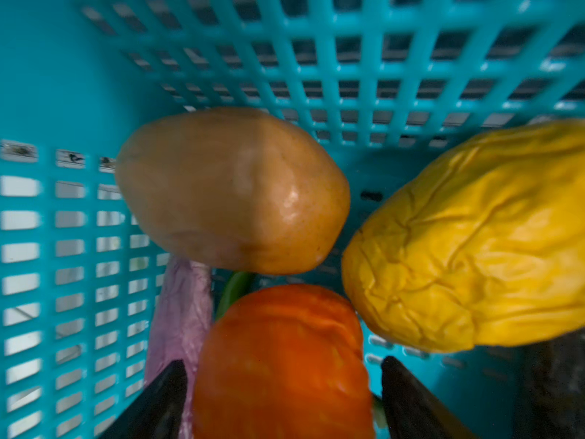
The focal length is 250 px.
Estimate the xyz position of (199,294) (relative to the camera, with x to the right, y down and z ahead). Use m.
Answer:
(-0.045, 0.034, 0.116)

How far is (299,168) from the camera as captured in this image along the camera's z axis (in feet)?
0.255

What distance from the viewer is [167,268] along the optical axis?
0.407 ft

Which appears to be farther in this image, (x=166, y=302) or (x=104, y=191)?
(x=166, y=302)

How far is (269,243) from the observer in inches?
3.07

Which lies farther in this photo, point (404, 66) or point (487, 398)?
point (487, 398)

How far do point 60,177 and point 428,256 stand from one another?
12.1 cm

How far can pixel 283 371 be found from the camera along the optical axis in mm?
63

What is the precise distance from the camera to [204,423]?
0.213ft

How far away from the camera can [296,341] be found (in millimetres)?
68

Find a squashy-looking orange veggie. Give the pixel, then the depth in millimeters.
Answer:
(279, 342), 68 millimeters

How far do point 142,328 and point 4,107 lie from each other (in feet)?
0.321

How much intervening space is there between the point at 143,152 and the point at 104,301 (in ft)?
0.224

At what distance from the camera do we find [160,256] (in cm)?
12.3

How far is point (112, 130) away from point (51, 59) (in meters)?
0.025

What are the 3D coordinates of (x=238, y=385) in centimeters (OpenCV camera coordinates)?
(-1.5, 4.2, 6.4)

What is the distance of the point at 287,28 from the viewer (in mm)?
62

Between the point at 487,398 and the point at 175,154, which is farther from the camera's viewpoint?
the point at 487,398
